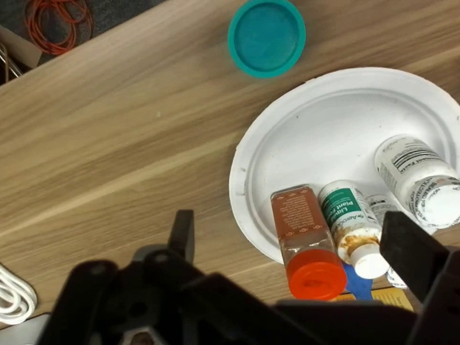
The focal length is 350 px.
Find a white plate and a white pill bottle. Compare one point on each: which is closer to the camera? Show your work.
White plate: pixel (314, 137), depth ~ 31.9 cm
White pill bottle: pixel (420, 178), depth ~ 26.5 cm
Depths: 26.5 < 31.9
Answer: white pill bottle
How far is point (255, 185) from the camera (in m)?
0.338
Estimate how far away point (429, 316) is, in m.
0.081
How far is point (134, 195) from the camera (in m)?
0.355
